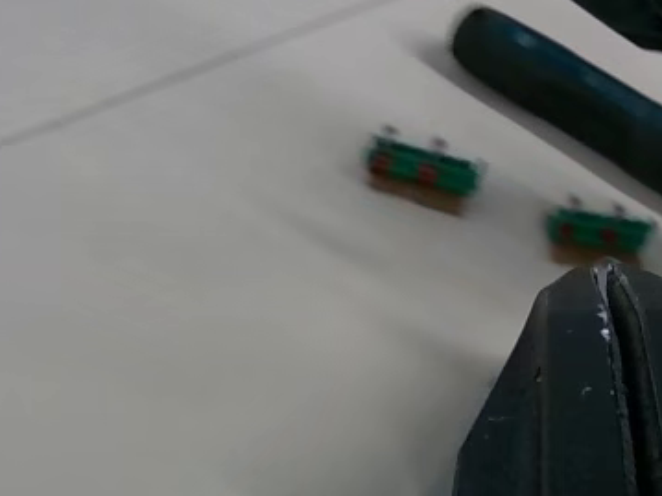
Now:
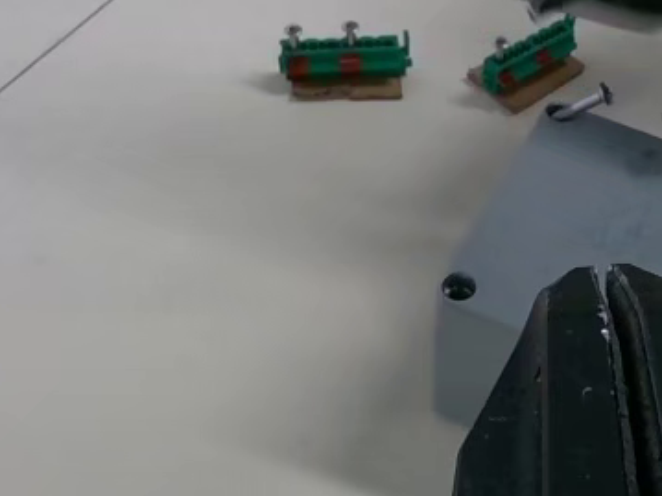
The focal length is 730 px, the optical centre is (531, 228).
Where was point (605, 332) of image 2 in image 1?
on the gripper
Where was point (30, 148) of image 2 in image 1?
[130, 159]
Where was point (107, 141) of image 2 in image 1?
[199, 174]
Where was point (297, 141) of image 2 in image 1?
[365, 227]
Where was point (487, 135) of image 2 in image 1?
[531, 274]
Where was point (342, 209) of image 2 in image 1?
[390, 299]
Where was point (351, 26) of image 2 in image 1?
[439, 143]
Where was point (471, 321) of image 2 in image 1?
hidden
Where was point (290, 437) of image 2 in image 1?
out of view
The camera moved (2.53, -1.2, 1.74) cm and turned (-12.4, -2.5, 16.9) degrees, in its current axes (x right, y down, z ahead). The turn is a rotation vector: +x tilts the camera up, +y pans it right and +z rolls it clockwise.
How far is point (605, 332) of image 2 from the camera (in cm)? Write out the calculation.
Same point in image 1: it moves with the camera, so can't triangulate
Depth by eye ~ 7.5 cm
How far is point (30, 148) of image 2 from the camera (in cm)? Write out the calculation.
Same point in image 1: (130, 159)
Lens distortion: too large to triangulate
Depth by eye ~ 23.7 cm
